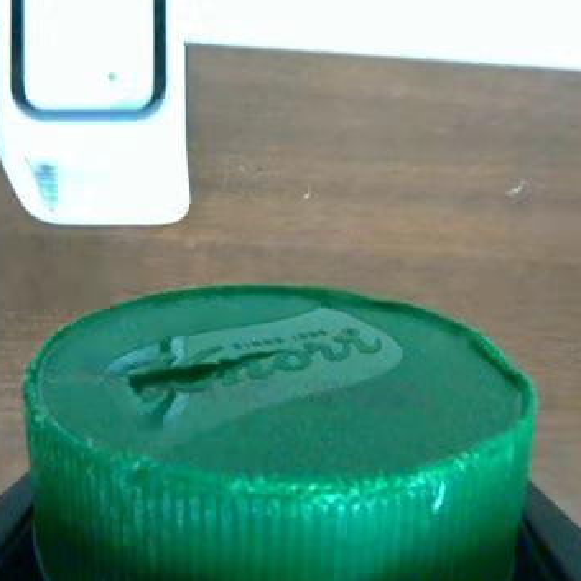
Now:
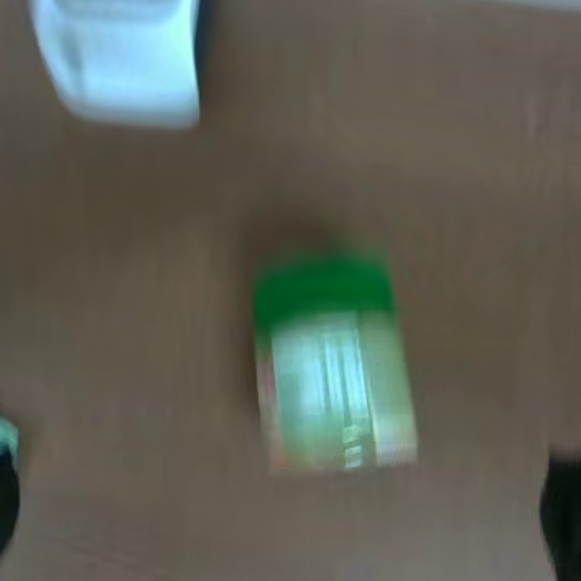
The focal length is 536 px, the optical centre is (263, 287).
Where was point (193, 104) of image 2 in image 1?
[182, 211]
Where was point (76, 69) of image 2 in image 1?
[51, 200]
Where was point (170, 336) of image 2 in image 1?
hidden
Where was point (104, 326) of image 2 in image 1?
hidden
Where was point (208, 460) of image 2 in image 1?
out of view
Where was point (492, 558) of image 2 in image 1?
out of view
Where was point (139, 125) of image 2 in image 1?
[120, 243]
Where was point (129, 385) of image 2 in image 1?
hidden
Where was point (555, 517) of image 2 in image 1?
on the gripper
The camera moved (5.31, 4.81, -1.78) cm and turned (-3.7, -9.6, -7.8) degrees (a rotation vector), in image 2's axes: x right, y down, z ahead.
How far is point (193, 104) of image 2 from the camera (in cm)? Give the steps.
In image 1: (182, 211)
Lens distortion: small
With the camera's turn undone = (182, 211) rotated by (3.7, 9.6, 7.8) degrees = (285, 172)
Parallax in x = 285 - 193 = 92 px
Pixels from centre = 285 - 263 = 22 px
Depth = (focal length * move right - pixels from centre * move ahead) / parallax = (536 * 5.31 - 22 * (-1.78)) / 92 = (2846.16 - (-39.16)) / 92 = 2885.32 / 92 = 31.4 cm
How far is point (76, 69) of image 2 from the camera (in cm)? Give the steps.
In image 1: (51, 200)
Lens distortion: small
With the camera's turn undone = (51, 200) rotated by (3.7, 9.6, 7.8) degrees = (162, 148)
Parallax in x = 162 - 76 = 86 px
Pixels from centre = 162 - 263 = -101 px
Depth = (focal length * move right - pixels from centre * move ahead) / parallax = (536 * 5.31 - (-101) * (-1.78)) / 86 = (2846.16 - 179.78) / 86 = 2666.38 / 86 = 31.0 cm
